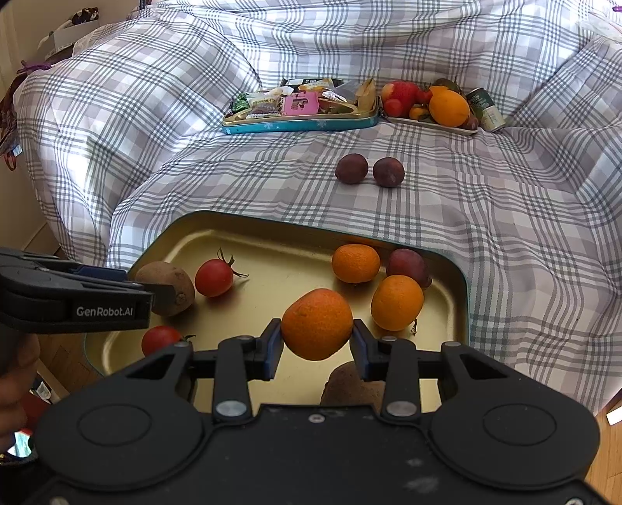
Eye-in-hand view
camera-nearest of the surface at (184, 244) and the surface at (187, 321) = surface at (187, 321)
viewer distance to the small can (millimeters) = 455
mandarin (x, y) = (317, 324)
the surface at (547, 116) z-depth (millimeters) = 351
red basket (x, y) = not visible
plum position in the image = (408, 265)
